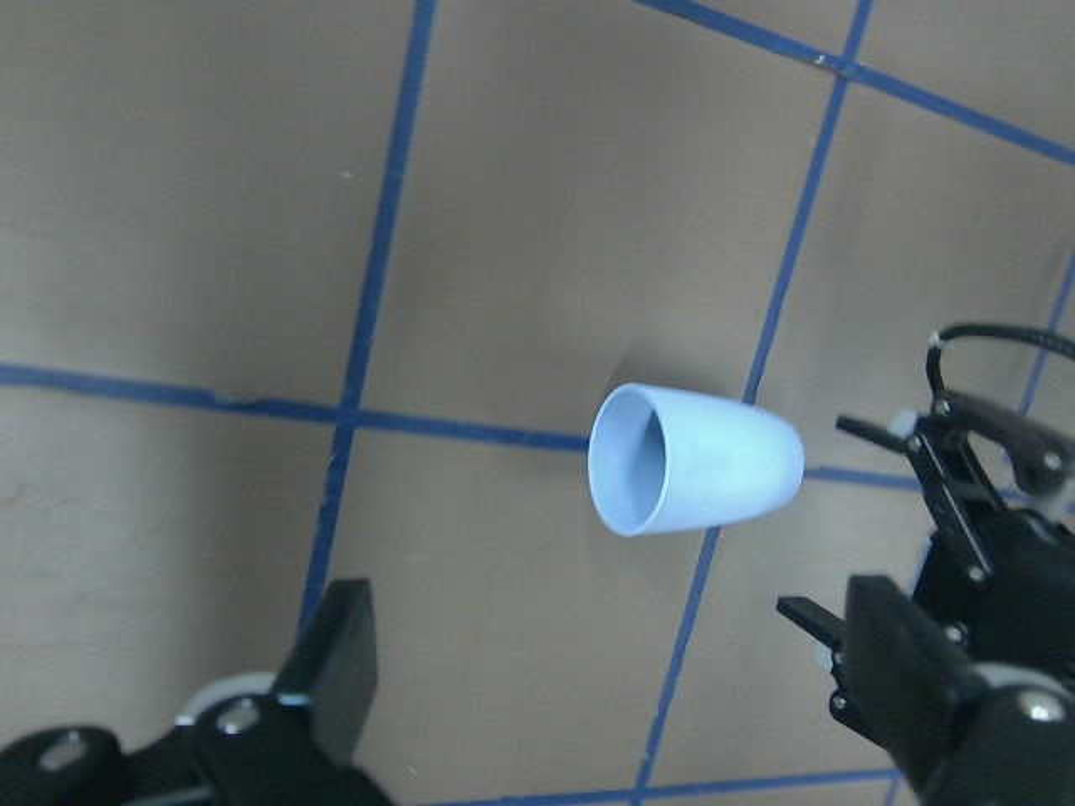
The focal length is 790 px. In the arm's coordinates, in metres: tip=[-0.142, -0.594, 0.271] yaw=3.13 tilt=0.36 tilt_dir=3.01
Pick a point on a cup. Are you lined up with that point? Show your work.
Cup: at (681, 460)
Spot straight below the gripper: (402, 358)
Offset right in the picture ≈ 0.125 m
Offset up in the picture ≈ -0.050 m
Picture right, in the arm's axes = (cos(yaw), sin(yaw)) = (cos(3.13), sin(3.13)) = (-1.000, 0.012)
Picture up, in the arm's axes = (-sin(yaw), cos(yaw)) = (-0.012, -1.000)
Move = offset right × picture right + offset up × picture up = 0.125 × (-1.000, 0.012) + (-0.050) × (-0.012, -1.000) = (-0.124, 0.052) m
New position = tip + move = (-0.142, -0.594) + (-0.124, 0.052) = (-0.266, -0.542) m
Distance to move = √((-0.124)² + 0.052²) = 0.134 m
Lined up (within 0.02 m)? 0.134 ≥ 0.02, so no
